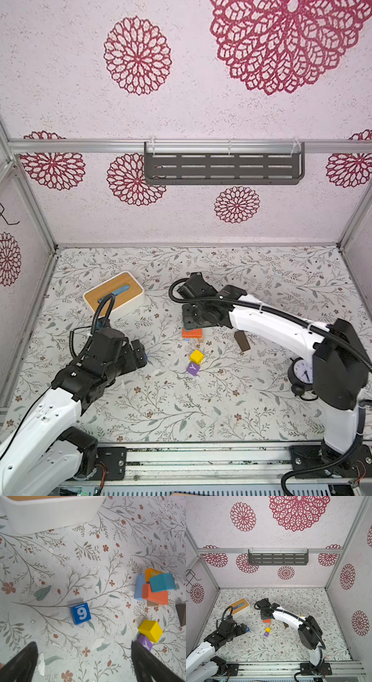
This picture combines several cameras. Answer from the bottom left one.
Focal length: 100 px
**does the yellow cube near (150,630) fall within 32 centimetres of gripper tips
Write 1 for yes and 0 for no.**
1

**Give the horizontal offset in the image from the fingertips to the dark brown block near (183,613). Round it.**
Close to 28 centimetres right.

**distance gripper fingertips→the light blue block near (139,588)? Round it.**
21 centimetres.

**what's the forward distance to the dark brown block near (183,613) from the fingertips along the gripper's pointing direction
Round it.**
About 17 centimetres along the axis.

